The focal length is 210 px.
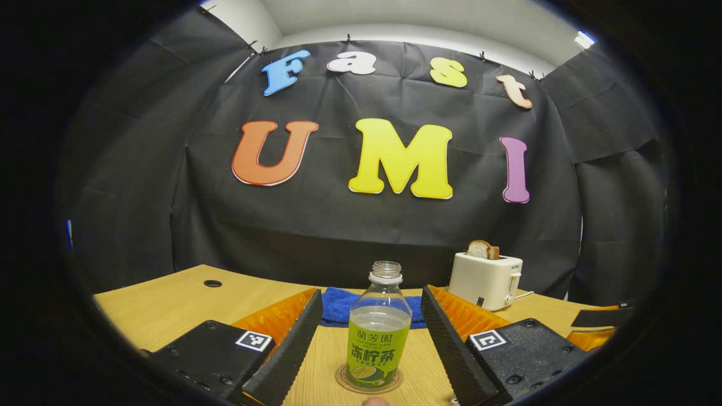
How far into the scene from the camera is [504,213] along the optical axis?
62.1 centimetres

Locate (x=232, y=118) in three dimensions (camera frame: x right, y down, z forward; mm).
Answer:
(-488, -366, 592)

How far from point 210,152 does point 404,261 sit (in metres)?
0.783

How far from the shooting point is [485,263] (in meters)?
0.419

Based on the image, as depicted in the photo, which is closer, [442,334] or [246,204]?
[442,334]

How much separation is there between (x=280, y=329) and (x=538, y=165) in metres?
0.985

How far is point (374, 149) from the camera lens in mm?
604

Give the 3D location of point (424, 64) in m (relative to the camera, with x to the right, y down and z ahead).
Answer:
(0.284, -0.748, 0.708)

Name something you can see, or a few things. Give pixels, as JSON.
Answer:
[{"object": "water bottle", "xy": [378, 318]}]

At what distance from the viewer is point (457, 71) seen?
0.730 meters

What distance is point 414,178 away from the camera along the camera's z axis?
60.5 cm

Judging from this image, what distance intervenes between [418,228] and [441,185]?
176 mm

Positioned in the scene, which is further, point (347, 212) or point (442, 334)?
point (347, 212)

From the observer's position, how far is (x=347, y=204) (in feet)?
1.888

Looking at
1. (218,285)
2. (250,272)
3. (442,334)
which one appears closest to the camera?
(442,334)

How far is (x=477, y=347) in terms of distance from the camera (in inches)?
1.94

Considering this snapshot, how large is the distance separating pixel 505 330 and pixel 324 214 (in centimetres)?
53.8

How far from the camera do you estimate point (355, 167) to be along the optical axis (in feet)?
1.962
